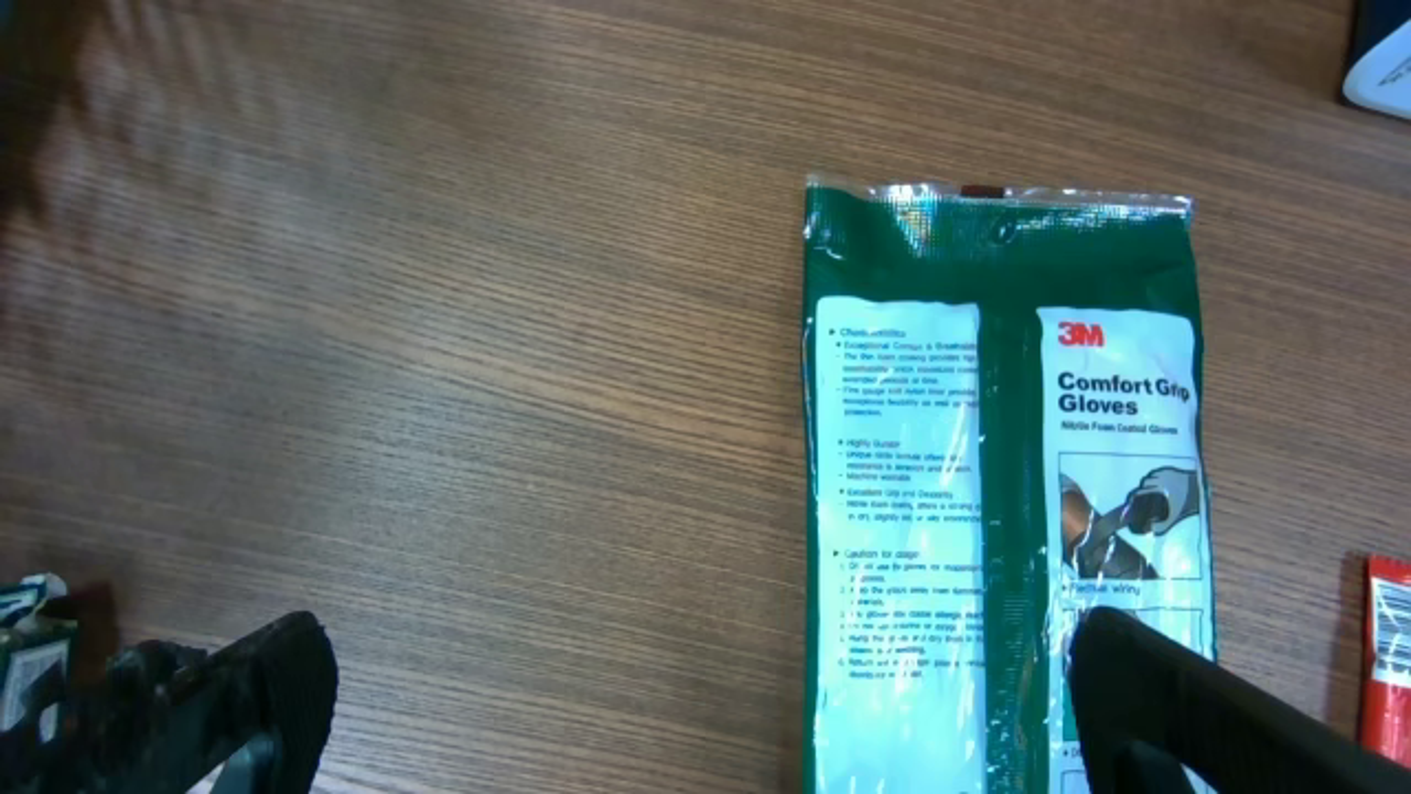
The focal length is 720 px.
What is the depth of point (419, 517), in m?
0.23
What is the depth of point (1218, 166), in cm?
25.4
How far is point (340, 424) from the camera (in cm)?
22.9
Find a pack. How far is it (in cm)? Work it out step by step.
Position in the image: (1010, 495)
Opposite edges: (810, 487), (1205, 484)
Size in pixels = √((1205 − 810)² + (487 − 484)²) = 395 px
True size ≈ 12.8 cm
Depth = focal length × true size ÷ size in pixels = 720 × 12.8 ÷ 395 = 23.3 cm
